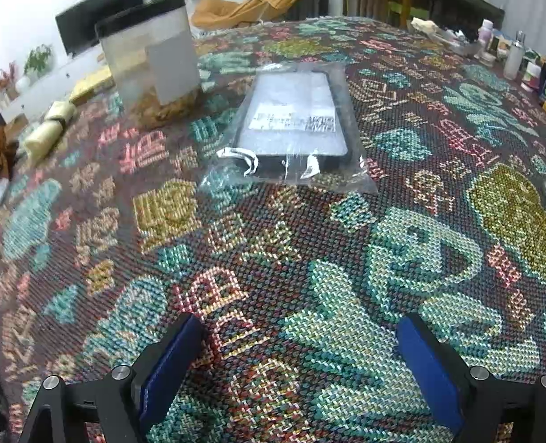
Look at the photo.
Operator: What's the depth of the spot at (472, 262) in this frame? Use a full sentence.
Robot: The camera's distance to the spot at (472, 262) comes out to 119 millimeters.
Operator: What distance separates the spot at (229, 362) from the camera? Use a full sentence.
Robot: The range from the camera to the spot at (229, 362) is 104 millimeters.
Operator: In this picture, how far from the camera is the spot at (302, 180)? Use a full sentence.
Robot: Measured from the camera, the spot at (302, 180) is 163 millimeters away.
